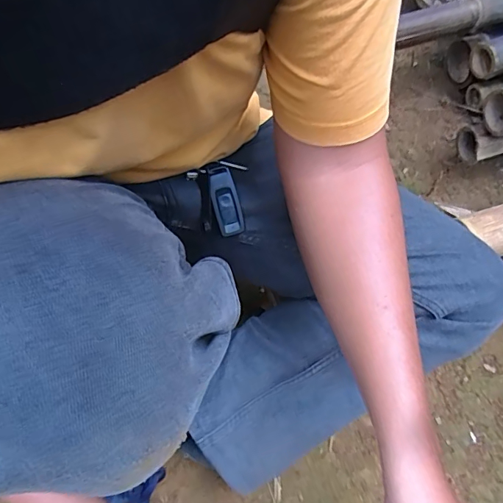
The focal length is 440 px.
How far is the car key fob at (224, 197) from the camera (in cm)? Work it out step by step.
Edge pixels: (217, 166), (233, 235)
Real span ≈ 7.1 cm
Span in pixels = √((233 - 217)² + (235 - 166)²) = 71 px
Distance = focal length × real span / span in pixels = 440 × 7.1 / 71 = 44.0 cm
